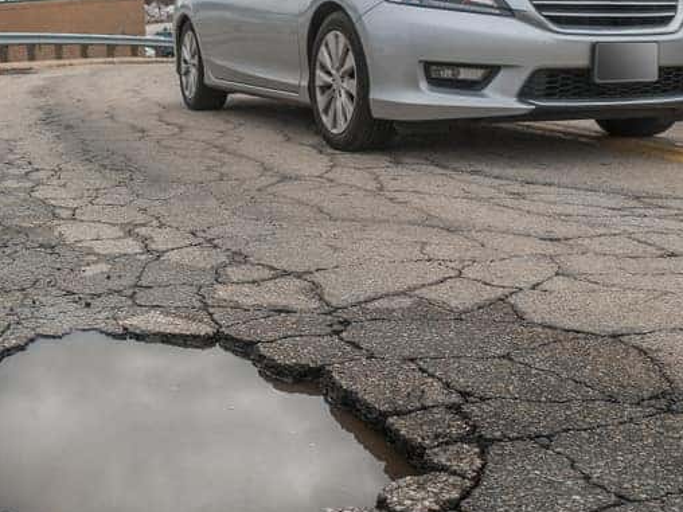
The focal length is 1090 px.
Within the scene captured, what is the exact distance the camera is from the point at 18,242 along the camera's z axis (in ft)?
14.0

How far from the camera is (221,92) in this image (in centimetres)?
864

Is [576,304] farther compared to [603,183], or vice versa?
[603,183]

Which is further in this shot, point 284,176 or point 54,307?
point 284,176

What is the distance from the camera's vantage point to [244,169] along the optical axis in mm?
5889

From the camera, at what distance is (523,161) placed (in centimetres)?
608

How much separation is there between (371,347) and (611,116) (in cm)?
329

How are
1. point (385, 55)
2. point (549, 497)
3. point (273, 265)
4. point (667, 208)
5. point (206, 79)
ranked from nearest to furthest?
1. point (549, 497)
2. point (273, 265)
3. point (667, 208)
4. point (385, 55)
5. point (206, 79)

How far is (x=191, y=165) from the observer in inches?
238

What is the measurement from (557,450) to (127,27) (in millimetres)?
63583

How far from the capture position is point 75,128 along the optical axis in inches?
301

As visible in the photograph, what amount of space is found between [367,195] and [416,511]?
314 cm

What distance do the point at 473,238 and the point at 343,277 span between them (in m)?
0.78

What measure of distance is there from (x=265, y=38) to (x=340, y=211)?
8.76ft

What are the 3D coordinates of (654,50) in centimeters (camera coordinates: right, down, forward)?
(163, -107, 578)

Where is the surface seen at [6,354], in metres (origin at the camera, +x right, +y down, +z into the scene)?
(-0.94, 0.28, 3.03)

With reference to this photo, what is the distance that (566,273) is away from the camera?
382 centimetres

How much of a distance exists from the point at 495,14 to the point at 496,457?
370 centimetres

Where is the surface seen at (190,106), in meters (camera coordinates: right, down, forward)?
(-1.22, -1.20, 8.78)

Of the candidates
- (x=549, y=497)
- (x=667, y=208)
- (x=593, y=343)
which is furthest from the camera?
(x=667, y=208)

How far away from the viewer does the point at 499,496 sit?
85.8 inches

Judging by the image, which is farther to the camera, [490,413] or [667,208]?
[667,208]

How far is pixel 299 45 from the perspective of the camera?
673cm
